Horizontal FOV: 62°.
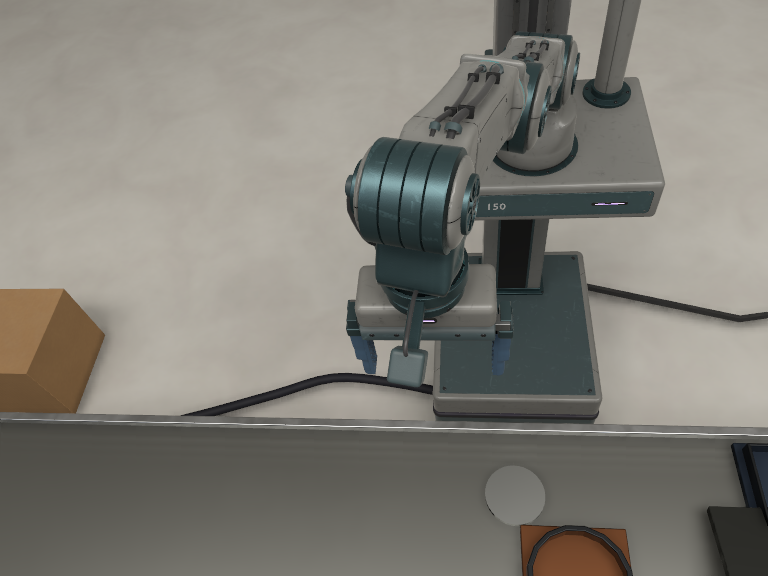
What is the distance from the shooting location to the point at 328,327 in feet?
7.002

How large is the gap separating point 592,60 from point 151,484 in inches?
99.81

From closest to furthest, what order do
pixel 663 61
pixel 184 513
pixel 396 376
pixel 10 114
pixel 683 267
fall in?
1. pixel 396 376
2. pixel 184 513
3. pixel 683 267
4. pixel 663 61
5. pixel 10 114

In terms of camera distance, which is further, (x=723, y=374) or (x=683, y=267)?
(x=683, y=267)

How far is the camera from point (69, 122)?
296.3cm

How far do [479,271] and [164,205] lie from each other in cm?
229.2

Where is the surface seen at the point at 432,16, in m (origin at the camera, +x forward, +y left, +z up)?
(3.127, -0.238, 1.330)

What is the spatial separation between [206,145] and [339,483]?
2.085 meters

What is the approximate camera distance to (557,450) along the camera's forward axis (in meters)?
1.011

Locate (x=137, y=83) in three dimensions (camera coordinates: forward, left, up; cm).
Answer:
(308.3, 119.0, 98.7)

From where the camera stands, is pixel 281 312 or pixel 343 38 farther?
pixel 343 38

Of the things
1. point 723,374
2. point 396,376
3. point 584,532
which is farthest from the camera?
point 723,374

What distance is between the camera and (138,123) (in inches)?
114.14

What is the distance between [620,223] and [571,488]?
4.874ft

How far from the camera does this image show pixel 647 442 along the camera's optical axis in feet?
3.288

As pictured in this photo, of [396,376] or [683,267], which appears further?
[683,267]

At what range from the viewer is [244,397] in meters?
2.016

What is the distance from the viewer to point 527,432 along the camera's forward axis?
1.025m

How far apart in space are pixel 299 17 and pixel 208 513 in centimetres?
284.2

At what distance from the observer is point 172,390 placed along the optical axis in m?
2.062

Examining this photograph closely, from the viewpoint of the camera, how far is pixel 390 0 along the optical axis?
3254 millimetres

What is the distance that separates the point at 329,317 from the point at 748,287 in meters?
1.357

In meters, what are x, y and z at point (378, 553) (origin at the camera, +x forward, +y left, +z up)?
(0.952, 0.008, -0.396)
